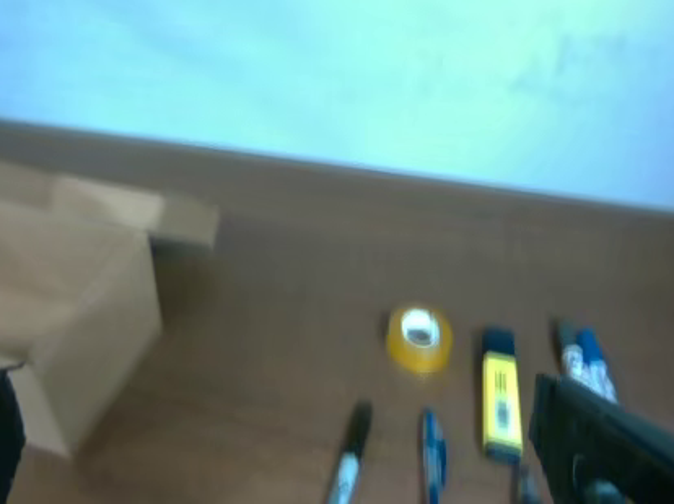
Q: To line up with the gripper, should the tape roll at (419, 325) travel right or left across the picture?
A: left
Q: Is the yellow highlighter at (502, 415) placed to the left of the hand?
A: no
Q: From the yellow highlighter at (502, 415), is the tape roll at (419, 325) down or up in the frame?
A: up
